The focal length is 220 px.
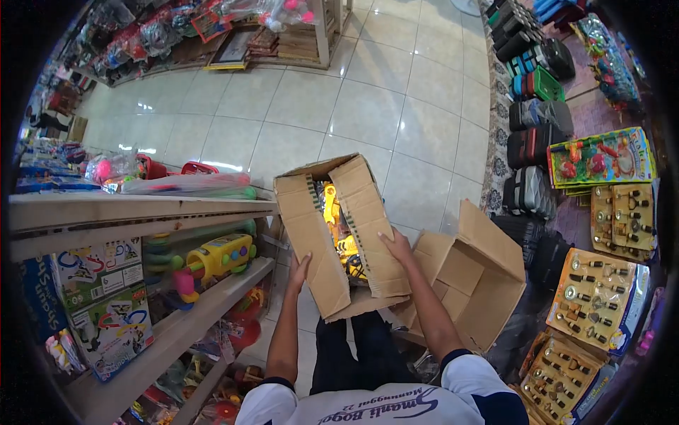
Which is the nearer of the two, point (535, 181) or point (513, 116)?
point (535, 181)

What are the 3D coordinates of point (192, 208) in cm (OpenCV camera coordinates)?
(-29.5, -2.0, 35.7)

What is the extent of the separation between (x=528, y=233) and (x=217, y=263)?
1.291m

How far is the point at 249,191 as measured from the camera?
0.966 metres

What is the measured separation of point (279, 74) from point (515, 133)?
1611 millimetres

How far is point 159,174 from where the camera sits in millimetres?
1015

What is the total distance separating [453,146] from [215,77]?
1.757 m

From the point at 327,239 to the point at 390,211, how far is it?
2.025 ft

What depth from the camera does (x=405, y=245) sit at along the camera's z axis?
2.024ft

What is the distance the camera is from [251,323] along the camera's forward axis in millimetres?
788

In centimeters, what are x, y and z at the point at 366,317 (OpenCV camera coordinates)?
(9.6, 38.4, 78.3)

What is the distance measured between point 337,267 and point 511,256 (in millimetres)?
701

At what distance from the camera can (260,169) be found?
1.215m

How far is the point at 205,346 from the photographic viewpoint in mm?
612

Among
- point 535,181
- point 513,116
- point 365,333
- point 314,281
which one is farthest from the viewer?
point 513,116

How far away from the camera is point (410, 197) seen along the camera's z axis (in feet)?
4.036

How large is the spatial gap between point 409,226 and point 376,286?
2.067ft

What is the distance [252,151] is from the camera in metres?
1.211

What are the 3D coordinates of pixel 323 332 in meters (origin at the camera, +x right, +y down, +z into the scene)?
(-0.076, 0.457, 0.789)

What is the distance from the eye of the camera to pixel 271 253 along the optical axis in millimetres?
1150

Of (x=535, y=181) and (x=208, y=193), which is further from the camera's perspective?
(x=535, y=181)

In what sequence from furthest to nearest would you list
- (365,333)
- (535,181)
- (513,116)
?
(513,116) → (535,181) → (365,333)
